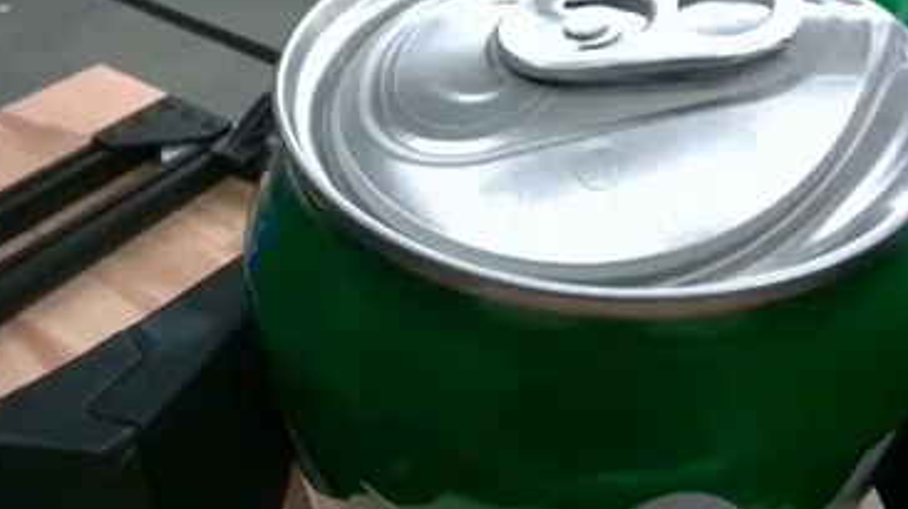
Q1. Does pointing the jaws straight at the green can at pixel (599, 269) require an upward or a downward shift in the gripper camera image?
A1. up

